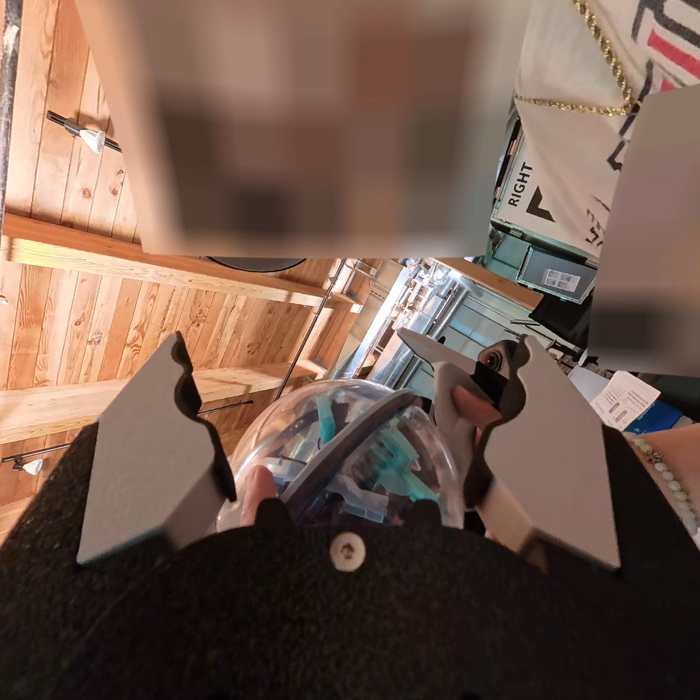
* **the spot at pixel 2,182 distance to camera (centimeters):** 120.8
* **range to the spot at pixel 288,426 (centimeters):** 17.3
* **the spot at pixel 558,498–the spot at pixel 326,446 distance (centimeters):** 9.7
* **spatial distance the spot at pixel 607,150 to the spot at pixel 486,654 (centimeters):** 21.1
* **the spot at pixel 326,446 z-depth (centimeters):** 14.1
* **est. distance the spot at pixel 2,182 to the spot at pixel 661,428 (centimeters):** 224.7
